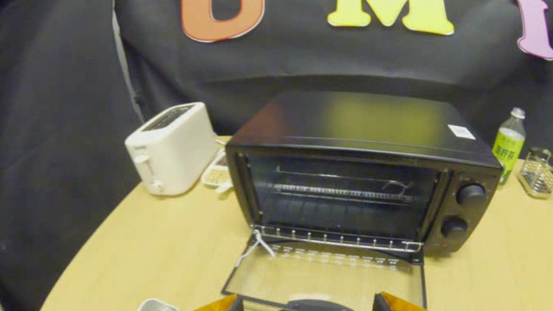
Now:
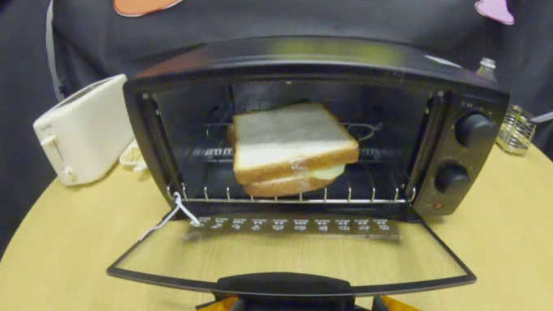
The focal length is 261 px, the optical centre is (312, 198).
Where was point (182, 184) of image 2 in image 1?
[261, 222]
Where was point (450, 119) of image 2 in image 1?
[452, 188]
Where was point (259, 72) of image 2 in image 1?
[320, 152]
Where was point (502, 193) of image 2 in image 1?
[510, 235]
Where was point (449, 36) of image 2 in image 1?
[493, 75]
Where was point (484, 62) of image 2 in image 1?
[514, 112]
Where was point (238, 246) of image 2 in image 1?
[295, 262]
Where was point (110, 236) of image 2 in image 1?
[194, 243]
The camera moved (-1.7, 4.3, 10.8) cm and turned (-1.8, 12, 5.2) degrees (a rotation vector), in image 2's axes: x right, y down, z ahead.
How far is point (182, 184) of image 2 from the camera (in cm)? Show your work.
Match in image 1: (261, 222)
Lens distortion: too large to triangulate
Estimated depth ≈ 24.4 cm
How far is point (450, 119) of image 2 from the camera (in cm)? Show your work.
Match in image 1: (452, 188)
Lens distortion: too large to triangulate
Estimated depth ≈ 19.0 cm
